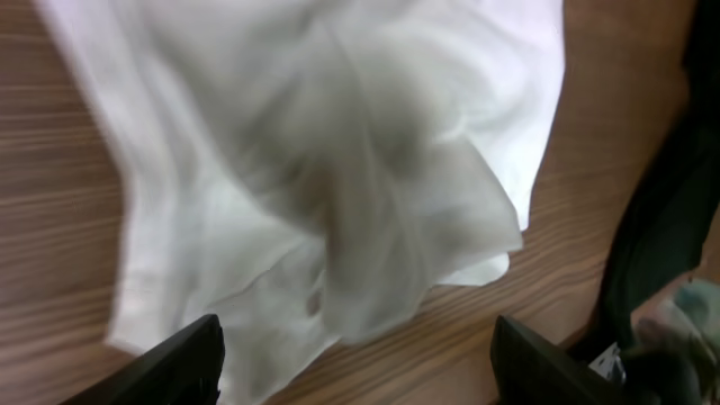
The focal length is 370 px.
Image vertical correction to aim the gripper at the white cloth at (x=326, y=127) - up
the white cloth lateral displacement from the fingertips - left 14 millimetres
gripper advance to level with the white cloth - 86 millimetres
